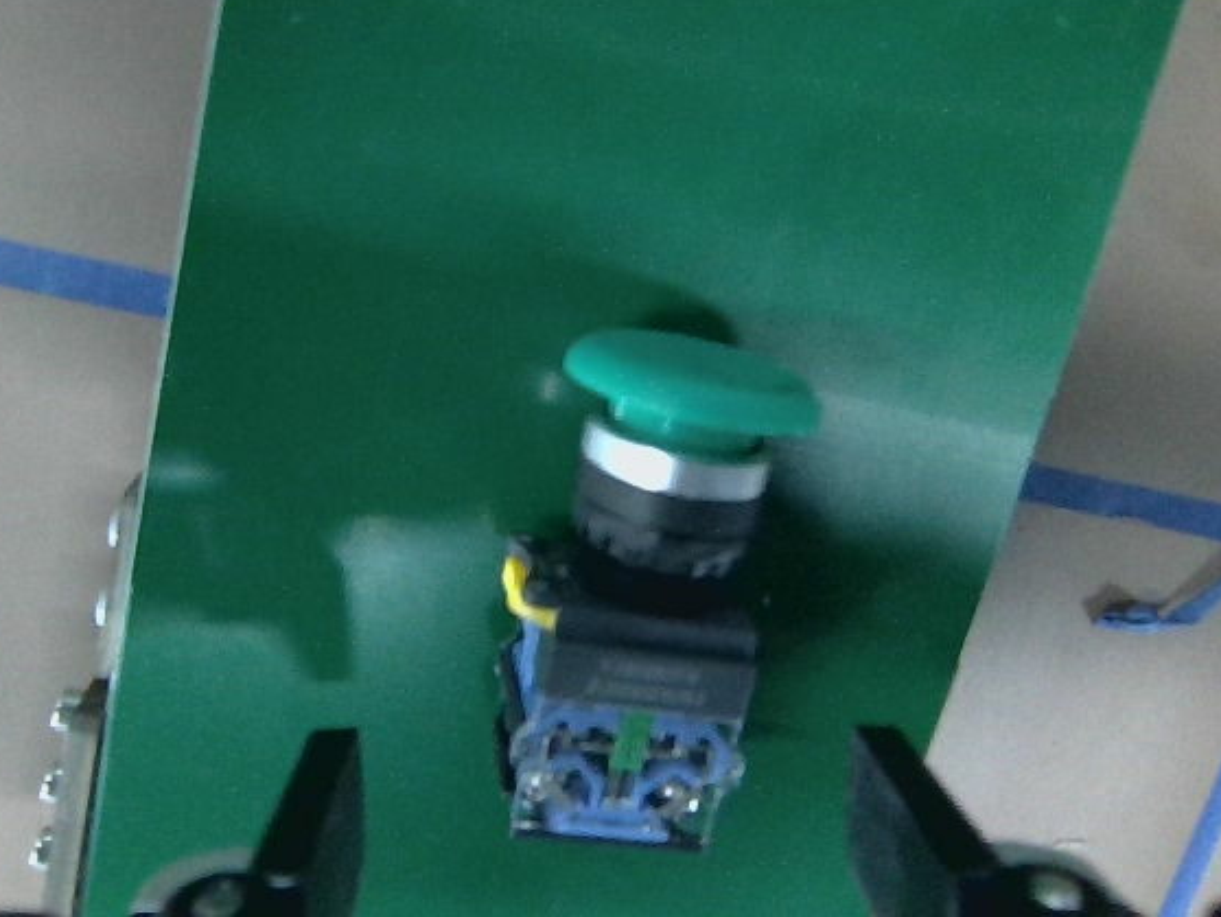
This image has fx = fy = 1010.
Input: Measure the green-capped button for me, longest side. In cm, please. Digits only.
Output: 4.2
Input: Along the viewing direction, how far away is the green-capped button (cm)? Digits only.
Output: 15.2
